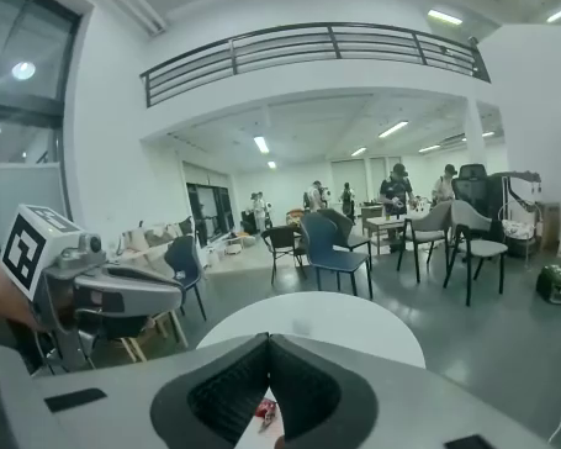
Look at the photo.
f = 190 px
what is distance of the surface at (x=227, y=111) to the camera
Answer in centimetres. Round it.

It's roughly 245 centimetres from the lens.

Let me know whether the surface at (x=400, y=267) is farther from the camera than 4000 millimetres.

no

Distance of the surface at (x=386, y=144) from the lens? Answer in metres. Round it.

Roughly 5.43 metres from the viewpoint.

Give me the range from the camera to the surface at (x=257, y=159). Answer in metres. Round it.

About 5.50 metres.

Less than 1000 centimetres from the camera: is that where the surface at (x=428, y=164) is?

yes

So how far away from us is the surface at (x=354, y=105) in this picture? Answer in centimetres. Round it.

That's 320 centimetres.

